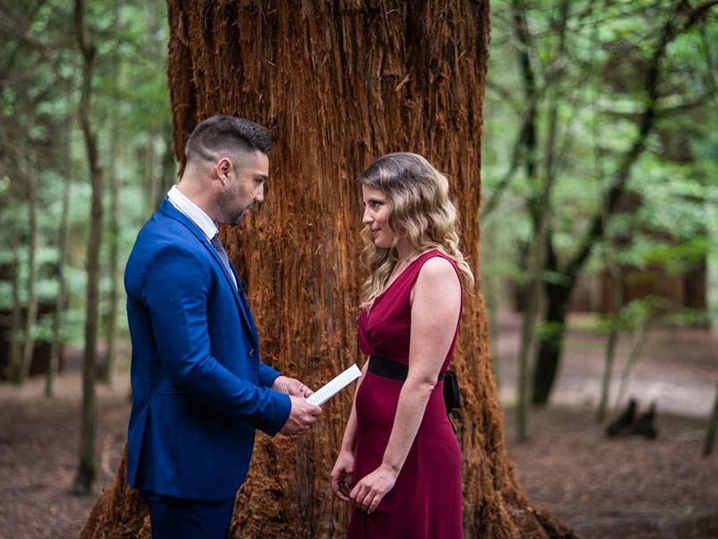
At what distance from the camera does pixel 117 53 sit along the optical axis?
12.5 metres

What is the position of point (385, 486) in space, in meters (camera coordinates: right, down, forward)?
(0.10, 0.80, 2.95)

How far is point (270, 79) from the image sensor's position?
4082mm

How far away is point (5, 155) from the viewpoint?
9488mm

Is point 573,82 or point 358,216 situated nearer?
point 358,216

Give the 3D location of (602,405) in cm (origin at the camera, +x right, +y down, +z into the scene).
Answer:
(376, 211, 1243)

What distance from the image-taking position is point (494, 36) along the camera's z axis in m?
15.3

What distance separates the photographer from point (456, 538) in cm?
316

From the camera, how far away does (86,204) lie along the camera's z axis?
15.1 metres

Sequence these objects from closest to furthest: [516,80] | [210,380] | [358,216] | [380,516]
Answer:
[210,380]
[380,516]
[358,216]
[516,80]

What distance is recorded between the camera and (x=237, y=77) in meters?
4.18

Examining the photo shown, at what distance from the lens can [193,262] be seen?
2.65 metres

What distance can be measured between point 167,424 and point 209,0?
2458 mm

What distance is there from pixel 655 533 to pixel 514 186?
6.75m

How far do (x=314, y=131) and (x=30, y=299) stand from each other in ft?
32.0

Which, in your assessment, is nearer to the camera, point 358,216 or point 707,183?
point 358,216

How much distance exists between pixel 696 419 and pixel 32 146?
35.1 ft

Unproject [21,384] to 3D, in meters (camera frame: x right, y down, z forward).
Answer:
(-6.23, 2.12, 14.57)

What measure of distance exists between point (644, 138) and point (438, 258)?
965 centimetres

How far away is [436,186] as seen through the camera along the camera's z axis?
10.1ft

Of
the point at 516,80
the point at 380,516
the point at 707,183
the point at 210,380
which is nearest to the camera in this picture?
the point at 210,380

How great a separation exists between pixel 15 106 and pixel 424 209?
32.2 ft

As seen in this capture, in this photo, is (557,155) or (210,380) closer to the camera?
(210,380)
